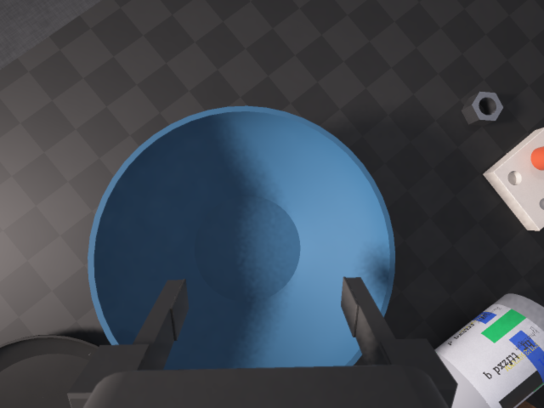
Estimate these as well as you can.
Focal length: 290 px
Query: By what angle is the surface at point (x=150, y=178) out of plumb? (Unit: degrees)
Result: 37
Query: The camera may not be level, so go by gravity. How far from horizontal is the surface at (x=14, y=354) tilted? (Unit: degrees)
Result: 21
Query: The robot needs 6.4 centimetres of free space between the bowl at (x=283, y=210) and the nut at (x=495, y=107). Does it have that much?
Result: yes
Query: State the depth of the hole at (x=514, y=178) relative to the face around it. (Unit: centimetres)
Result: 0.5
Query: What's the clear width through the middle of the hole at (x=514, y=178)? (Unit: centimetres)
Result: 1.3
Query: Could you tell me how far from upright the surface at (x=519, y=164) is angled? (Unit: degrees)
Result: 90
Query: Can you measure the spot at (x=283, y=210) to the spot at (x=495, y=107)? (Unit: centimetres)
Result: 21.2
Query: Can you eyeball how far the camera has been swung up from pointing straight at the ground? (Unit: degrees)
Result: 5
